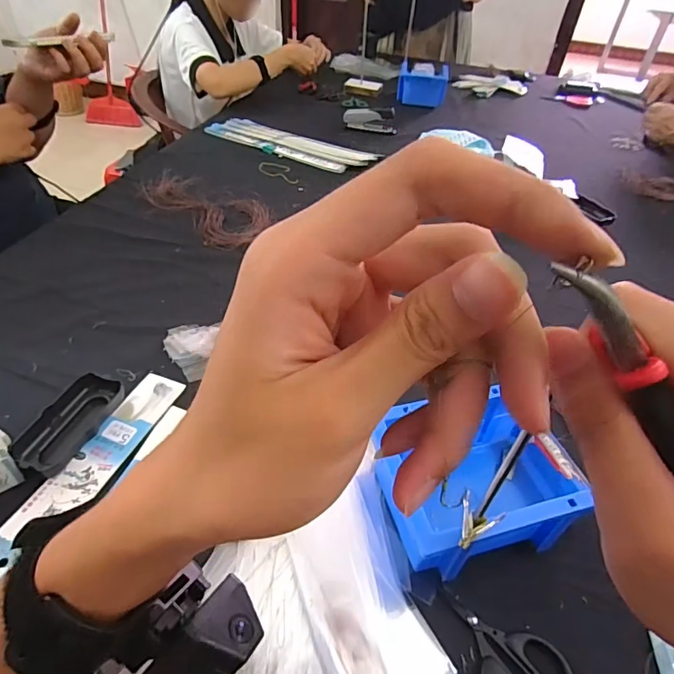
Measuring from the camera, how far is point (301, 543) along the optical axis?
0.379 meters

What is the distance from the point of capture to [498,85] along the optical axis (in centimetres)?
165.4

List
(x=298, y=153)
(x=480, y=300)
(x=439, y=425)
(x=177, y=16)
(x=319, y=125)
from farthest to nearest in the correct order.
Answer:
(x=177, y=16)
(x=319, y=125)
(x=298, y=153)
(x=439, y=425)
(x=480, y=300)

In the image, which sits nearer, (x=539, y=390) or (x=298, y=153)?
(x=539, y=390)

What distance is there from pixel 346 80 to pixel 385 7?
0.669m

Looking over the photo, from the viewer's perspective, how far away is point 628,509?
13.0 centimetres

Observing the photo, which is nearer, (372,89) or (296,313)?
(296,313)

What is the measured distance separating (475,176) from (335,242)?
36mm

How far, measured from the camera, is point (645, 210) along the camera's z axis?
97.2cm

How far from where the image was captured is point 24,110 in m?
0.806

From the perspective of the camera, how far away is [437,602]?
368mm

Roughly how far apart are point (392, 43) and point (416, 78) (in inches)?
28.43

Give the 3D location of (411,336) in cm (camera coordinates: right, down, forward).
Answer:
(2.0, 0.0, 12.4)

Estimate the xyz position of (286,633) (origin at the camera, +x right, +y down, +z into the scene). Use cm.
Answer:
(-3.7, 21.8, 34.3)

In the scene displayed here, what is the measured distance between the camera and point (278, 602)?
35.7 centimetres

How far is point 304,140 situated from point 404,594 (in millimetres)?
987

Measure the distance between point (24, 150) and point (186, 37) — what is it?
0.731 metres

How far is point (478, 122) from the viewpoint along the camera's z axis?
4.320 ft

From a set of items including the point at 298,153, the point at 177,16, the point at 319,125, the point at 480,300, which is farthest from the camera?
the point at 177,16

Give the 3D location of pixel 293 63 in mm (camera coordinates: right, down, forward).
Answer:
(-123, -784, 1333)

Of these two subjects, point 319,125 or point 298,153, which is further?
point 319,125

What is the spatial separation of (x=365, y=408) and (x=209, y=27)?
1.695m

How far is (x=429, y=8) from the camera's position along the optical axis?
6.019 ft
